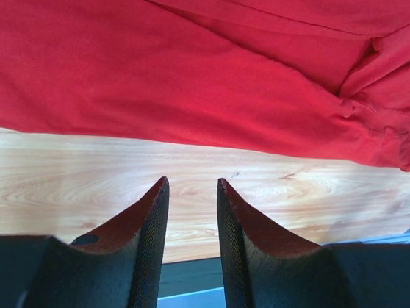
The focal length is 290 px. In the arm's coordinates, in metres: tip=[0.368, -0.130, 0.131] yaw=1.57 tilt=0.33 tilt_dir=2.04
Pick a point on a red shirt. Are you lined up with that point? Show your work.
Red shirt: at (175, 54)
Where the gripper would land: (151, 80)
Error right in the picture ≈ 0.020 m
Error up in the picture ≈ 0.020 m
Picture right, in the arm's axes = (cos(yaw), sin(yaw)) = (cos(1.57), sin(1.57)) = (0.001, 1.000)
Picture up, in the arm's axes = (-sin(yaw), cos(yaw)) = (-1.000, 0.001)
Move = error right × picture right + error up × picture up = 0.020 × (0.001, 1.000) + 0.020 × (-1.000, 0.001) = (-0.020, 0.020) m
New position = tip + move = (0.368, -0.130) + (-0.020, 0.020) = (0.348, -0.110) m
Distance to move = √((-0.020)² + 0.020²) = 0.028 m
Lined up (within 0.02 m)? 0.028 ≥ 0.02, so no
